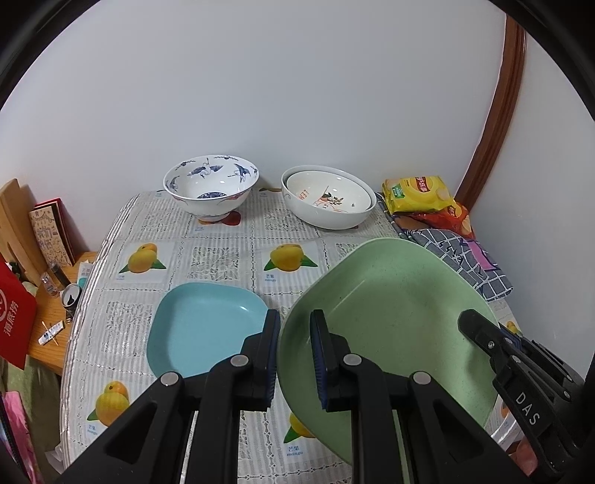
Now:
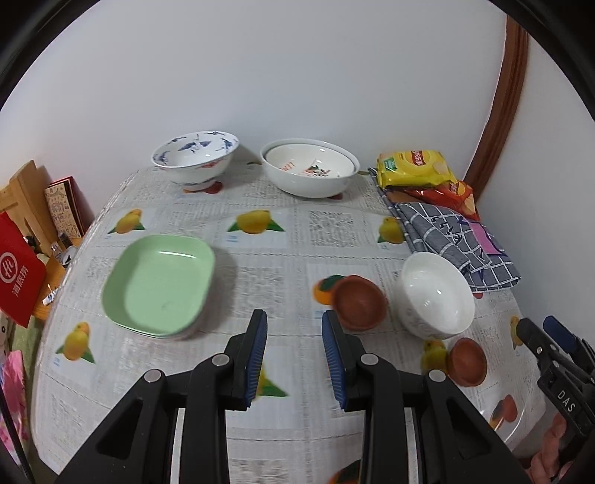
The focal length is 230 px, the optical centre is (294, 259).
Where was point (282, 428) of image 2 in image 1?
hidden
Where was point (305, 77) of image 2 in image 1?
[321, 103]
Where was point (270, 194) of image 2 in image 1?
[293, 226]
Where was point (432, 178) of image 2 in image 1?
[435, 204]
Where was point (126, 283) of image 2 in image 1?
[166, 336]
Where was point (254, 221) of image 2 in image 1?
[287, 257]
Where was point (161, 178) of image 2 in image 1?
[169, 205]
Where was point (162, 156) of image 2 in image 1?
[172, 182]
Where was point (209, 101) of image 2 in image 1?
[220, 122]
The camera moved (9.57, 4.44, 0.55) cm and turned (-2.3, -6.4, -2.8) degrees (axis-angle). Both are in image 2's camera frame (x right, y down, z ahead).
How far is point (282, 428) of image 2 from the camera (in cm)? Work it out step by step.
Same point in image 1: hidden, so can't triangulate
Depth by eye: about 18.5 cm
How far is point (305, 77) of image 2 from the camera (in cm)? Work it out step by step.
Same point in image 1: (321, 103)
Lens distortion: too large to triangulate
Depth by eye: about 38.1 cm
